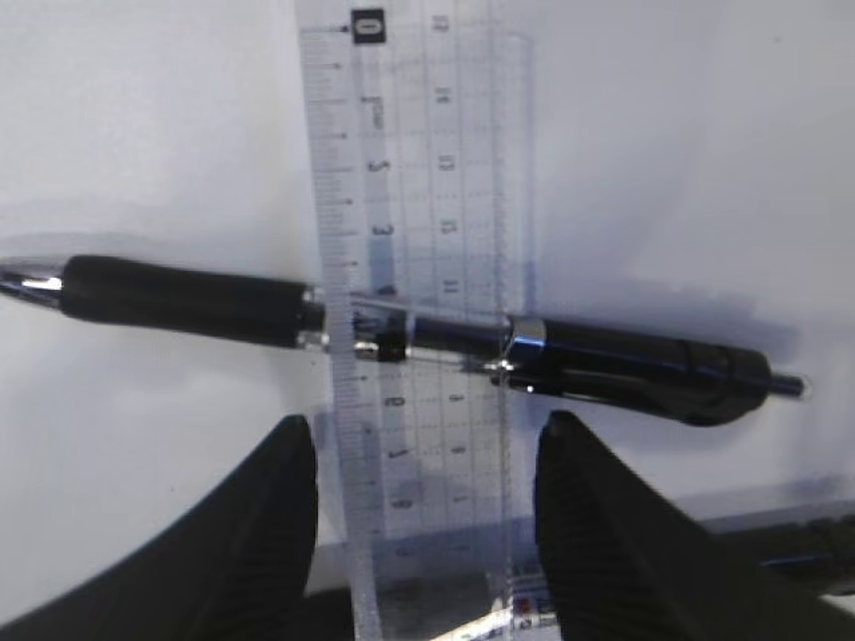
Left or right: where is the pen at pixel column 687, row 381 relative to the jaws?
Right!
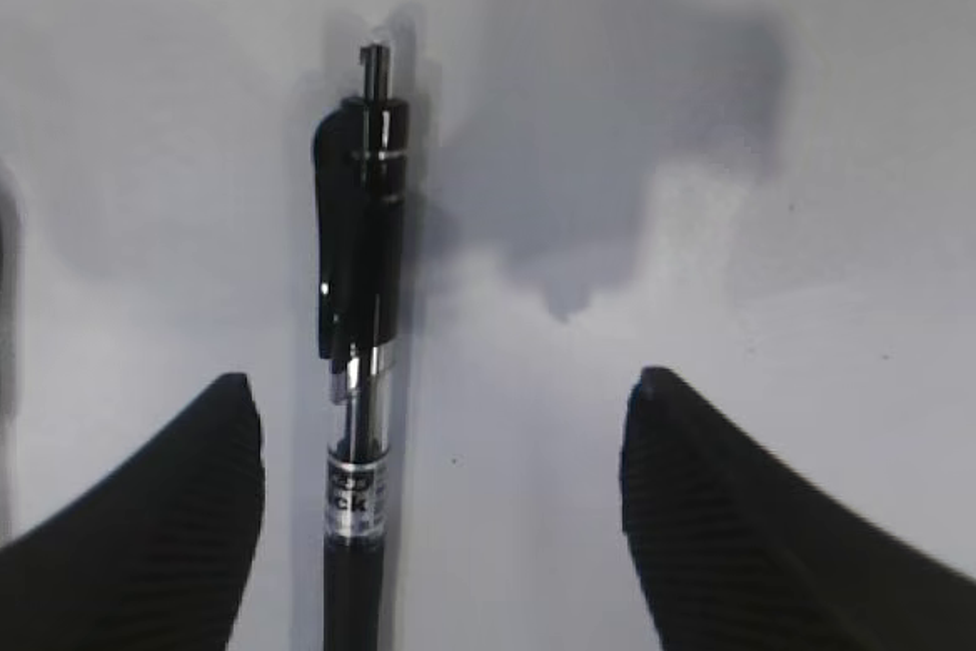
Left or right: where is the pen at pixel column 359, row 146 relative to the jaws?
Left!
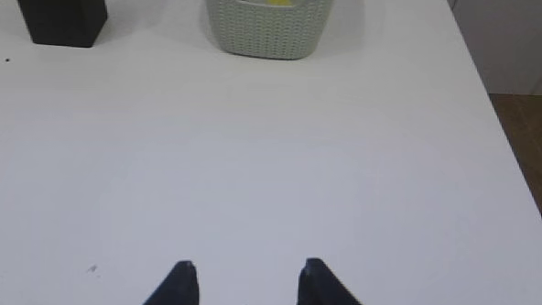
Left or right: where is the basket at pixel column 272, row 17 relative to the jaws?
Right!
